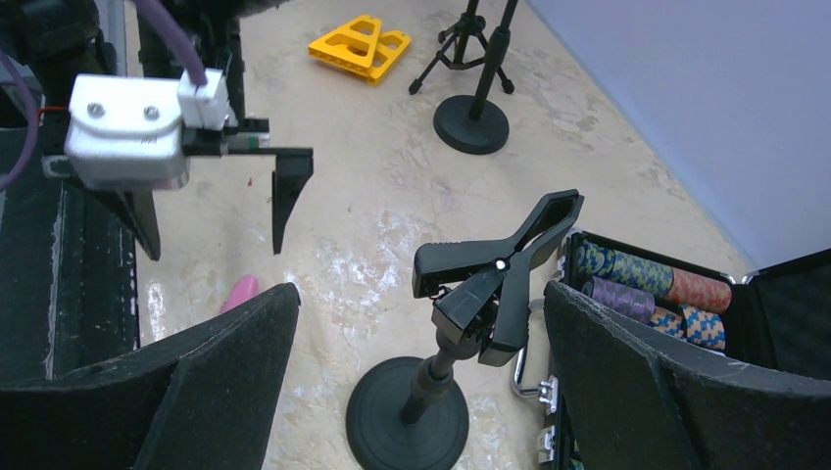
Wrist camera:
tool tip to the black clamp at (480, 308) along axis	0.5 centimeters
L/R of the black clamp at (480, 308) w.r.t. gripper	right
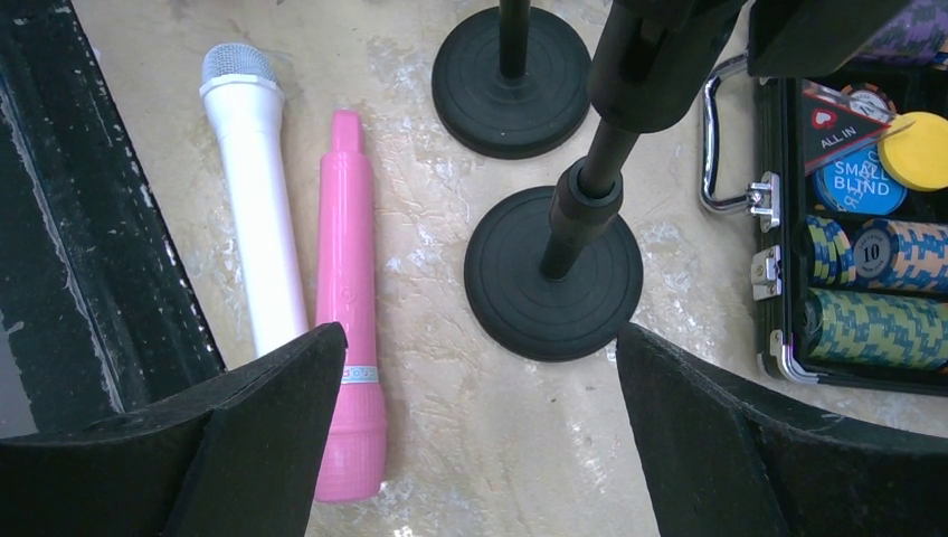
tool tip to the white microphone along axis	19.9 centimeters
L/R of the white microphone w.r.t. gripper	left
